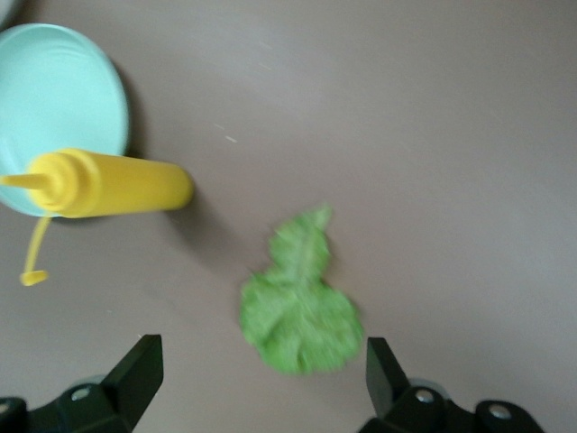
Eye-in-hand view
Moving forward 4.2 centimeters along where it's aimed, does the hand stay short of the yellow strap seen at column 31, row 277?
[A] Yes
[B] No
A
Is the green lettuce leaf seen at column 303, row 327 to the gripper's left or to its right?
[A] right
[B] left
A
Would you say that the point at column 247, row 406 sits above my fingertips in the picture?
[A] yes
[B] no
B
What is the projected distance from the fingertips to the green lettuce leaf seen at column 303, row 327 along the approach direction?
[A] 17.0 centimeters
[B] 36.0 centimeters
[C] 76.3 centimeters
A
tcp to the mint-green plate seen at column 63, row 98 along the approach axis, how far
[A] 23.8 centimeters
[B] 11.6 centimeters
A
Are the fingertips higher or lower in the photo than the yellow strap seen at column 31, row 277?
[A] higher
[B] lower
B
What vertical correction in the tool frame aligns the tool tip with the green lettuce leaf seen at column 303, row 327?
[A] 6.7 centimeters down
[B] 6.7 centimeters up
A
